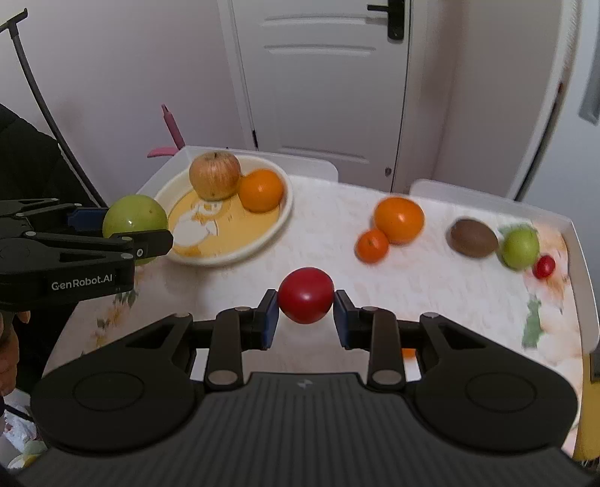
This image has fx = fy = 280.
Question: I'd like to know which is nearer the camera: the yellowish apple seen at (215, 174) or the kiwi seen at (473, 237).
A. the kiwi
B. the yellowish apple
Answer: A.

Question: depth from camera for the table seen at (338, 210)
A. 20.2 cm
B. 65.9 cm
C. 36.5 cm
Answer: C.

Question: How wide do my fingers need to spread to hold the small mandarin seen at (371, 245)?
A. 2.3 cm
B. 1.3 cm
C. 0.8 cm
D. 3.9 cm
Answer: D.

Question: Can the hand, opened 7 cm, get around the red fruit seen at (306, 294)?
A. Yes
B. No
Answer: A.

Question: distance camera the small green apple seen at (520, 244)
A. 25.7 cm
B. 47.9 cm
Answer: A.

